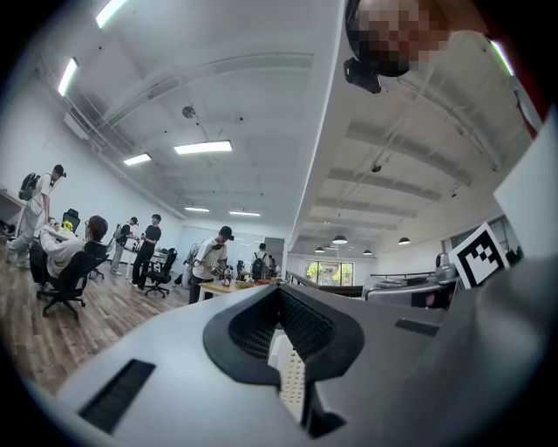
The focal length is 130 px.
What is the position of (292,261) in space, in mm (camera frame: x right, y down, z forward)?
(650, 1942, 6249)

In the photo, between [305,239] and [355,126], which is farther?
[305,239]

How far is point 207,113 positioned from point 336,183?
401.6 cm

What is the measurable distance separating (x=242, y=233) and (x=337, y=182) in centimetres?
441.7

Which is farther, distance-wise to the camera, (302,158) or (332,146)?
(302,158)

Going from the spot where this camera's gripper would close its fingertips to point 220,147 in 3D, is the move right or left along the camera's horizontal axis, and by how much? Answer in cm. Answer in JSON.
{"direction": "left", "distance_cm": 100.8}

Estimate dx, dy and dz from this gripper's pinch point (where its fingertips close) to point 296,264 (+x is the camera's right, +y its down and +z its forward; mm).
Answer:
(848, 2002, 6066)

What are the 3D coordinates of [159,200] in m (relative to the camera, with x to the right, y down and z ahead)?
(-4.937, -0.879, 4.283)

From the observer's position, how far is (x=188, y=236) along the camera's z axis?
219.47 inches

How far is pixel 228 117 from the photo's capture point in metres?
2.210

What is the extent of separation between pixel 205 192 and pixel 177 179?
1.305 metres

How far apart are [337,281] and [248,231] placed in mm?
4916

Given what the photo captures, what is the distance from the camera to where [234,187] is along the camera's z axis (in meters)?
4.808

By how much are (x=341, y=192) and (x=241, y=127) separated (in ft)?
12.359

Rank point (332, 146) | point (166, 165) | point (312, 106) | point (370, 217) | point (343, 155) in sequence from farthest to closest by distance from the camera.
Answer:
point (370, 217), point (166, 165), point (343, 155), point (312, 106), point (332, 146)

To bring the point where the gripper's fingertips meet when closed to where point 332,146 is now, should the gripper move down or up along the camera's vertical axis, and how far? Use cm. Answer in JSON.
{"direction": "up", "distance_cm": 73.9}

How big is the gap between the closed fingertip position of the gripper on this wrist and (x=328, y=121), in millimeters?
1162

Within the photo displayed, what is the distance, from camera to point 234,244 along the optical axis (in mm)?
5717

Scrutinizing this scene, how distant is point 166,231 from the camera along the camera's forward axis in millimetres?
4995

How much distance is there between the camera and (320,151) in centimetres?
113.0

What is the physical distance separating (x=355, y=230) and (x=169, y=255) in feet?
25.225

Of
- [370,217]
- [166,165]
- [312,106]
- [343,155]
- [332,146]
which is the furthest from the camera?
[370,217]

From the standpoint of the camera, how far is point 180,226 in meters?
5.888

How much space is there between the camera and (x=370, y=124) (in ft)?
6.381

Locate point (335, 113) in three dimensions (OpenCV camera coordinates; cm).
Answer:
(41.0, -79.5, 75.9)

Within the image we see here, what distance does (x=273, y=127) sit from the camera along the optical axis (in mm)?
2417

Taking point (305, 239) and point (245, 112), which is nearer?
point (245, 112)
